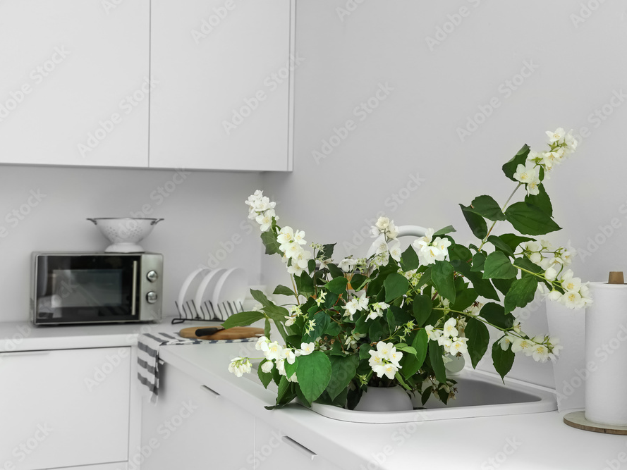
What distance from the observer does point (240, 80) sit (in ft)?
8.33

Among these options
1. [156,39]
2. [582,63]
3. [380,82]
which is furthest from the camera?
[156,39]

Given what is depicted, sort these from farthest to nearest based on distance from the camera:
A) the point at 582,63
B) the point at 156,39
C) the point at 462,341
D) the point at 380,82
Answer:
the point at 156,39 → the point at 380,82 → the point at 582,63 → the point at 462,341

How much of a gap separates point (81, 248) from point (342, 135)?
1.10 meters

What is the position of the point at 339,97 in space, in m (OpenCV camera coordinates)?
(0.08, -0.44, 2.29)

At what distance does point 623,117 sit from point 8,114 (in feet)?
5.93

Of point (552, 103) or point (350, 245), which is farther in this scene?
point (350, 245)

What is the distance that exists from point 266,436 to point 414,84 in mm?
1042

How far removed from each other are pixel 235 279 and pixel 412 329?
5.07 ft

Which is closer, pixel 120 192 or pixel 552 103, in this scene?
pixel 552 103

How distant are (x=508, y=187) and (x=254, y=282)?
1.55 metres

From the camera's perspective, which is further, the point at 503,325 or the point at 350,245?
the point at 350,245

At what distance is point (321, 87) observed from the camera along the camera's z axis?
7.93 ft

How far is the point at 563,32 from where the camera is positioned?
1.44m

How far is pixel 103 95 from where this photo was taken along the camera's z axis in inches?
92.7

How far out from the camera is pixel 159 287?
8.24 feet

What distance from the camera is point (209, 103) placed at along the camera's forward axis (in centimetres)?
250

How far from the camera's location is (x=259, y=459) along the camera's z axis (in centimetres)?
132

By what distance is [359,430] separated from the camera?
1081mm

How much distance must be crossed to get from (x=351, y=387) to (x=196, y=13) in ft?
5.49

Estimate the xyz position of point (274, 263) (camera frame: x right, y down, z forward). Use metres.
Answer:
(-0.15, 0.11, 2.75)

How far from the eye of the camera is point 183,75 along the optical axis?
8.09 feet

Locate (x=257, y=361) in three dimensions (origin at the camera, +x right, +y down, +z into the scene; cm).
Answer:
(-14, 33, 182)
